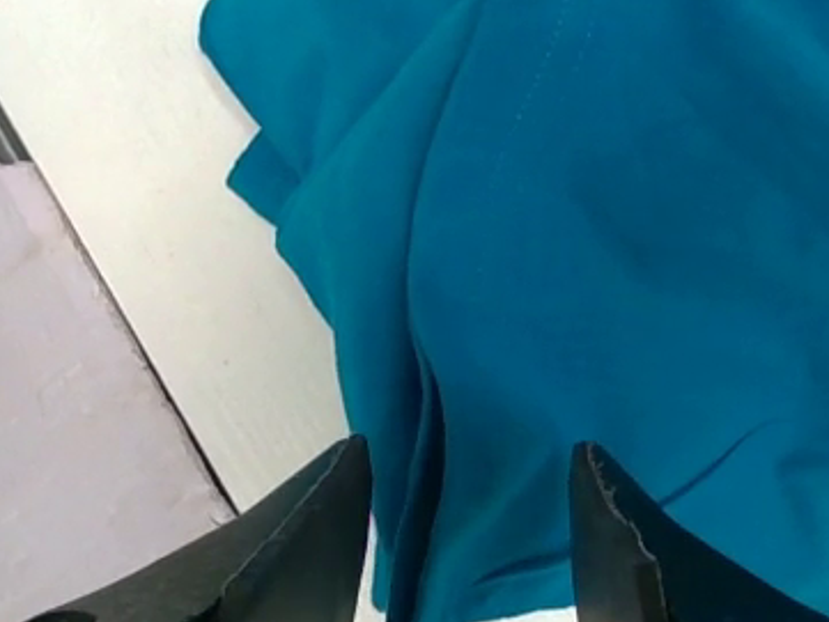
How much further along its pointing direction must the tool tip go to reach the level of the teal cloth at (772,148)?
about 5.5 centimetres
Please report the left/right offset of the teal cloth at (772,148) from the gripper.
right: 5.6 centimetres
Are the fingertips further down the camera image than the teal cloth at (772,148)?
yes
